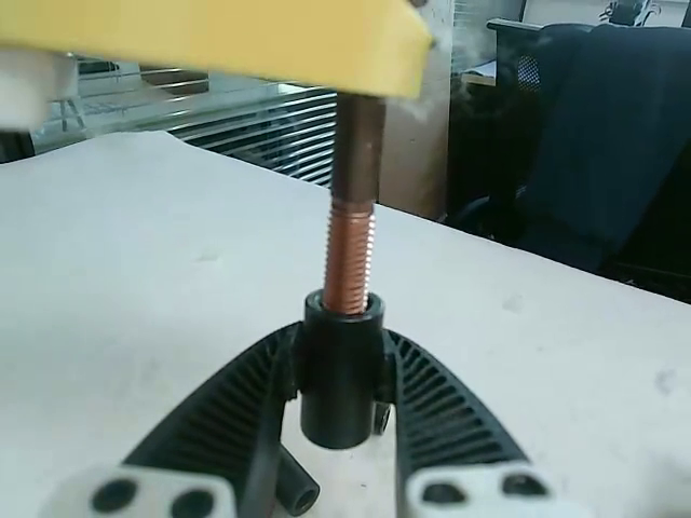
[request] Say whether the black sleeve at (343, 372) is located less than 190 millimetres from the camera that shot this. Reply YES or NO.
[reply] YES.
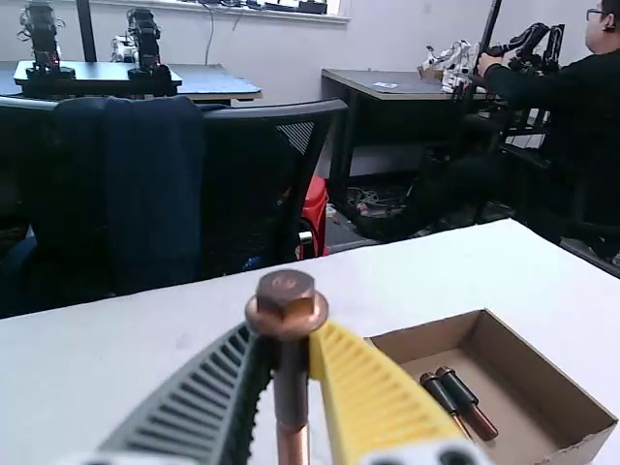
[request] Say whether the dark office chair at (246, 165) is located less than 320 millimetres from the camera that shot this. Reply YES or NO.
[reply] NO.
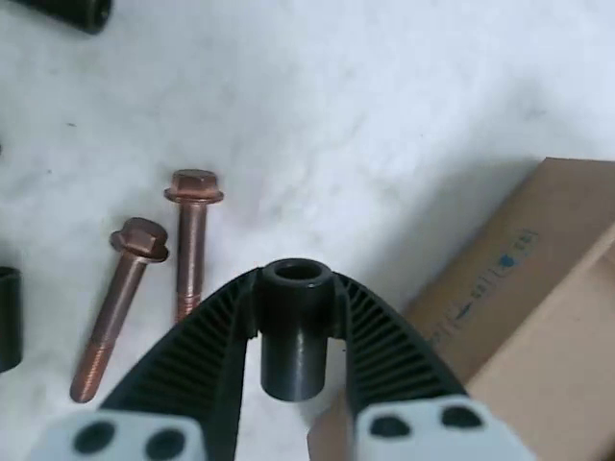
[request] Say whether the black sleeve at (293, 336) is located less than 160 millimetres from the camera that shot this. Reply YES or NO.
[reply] YES.
